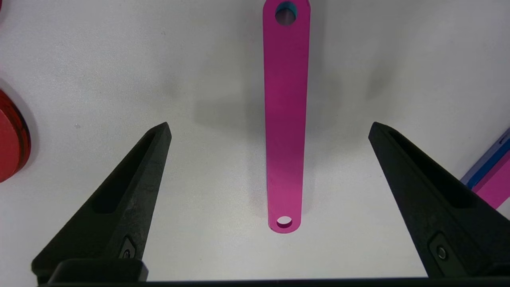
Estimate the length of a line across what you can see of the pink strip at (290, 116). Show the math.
Physical size ≈ 2.0 cm
Endpoints: (265, 116), (305, 116)
Size in pixels = 305 - 265 = 40 px
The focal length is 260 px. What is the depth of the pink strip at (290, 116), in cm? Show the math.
Distance from the camera = focal length · physical size / size in pixels = 260 · 2.0 / 40 = 13.0 cm
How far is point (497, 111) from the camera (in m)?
0.14
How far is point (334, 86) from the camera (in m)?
0.13
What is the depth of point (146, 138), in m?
0.11
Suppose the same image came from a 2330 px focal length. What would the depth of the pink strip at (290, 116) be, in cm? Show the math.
Distance from the camera = focal length · physical size / size in pixels = 2330 · 2.0 / 40 = 116.5 cm
